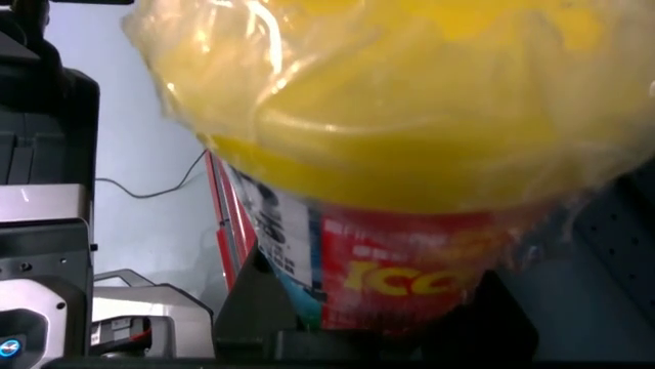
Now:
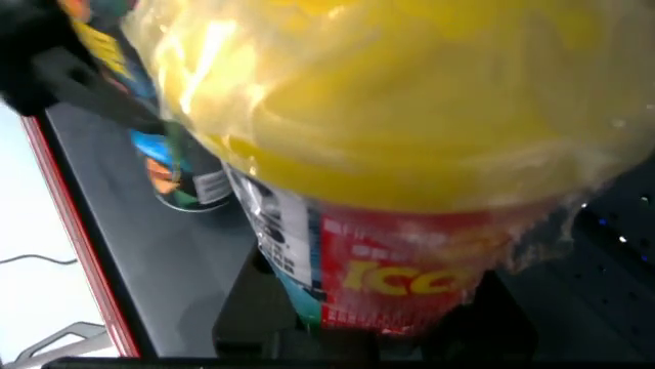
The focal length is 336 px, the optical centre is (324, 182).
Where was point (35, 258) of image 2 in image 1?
[115, 185]
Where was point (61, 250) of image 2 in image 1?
[138, 184]
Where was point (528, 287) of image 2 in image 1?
[599, 295]
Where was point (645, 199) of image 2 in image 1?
out of view
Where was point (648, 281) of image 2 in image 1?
out of view
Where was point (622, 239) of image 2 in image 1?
out of view
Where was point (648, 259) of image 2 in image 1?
out of view
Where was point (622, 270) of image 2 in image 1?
out of view
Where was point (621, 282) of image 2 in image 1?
out of view
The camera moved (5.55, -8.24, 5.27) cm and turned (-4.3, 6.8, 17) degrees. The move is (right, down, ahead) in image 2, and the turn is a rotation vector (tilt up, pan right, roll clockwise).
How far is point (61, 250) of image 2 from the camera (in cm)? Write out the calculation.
Match in image 1: (138, 184)
Lens distortion: small
With the camera's turn undone = (138, 184) rotated by (4.3, -6.8, -17) degrees = (89, 223)
Shift in x = 89 - 61 = 28 px
Pixels from centre = 89 - 324 = -235 px
Depth = (focal length * move right - pixels from centre * move ahead) / shift = (336 * 5.55 - (-235) * 5.27) / 28 = (1864.8 - (-1238.45)) / 28 = 3103.25 / 28 = 110.8 cm
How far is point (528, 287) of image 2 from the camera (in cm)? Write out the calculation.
Match in image 1: (599, 295)
Lens distortion: small
With the camera's turn undone = (599, 295) rotated by (4.3, -6.8, -17) degrees = (550, 189)
Shift in y = 189 - 287 = -98 px
Pixels from centre = 189 - 182 = 7 px
Depth = (focal length * move down - pixels from centre * move ahead) / shift = (336 * (-8.24) - 7 * 5.27) / (-98) = (-2768.64 - 36.89) / (-98) = -2805.53 / (-98) = 28.6 cm
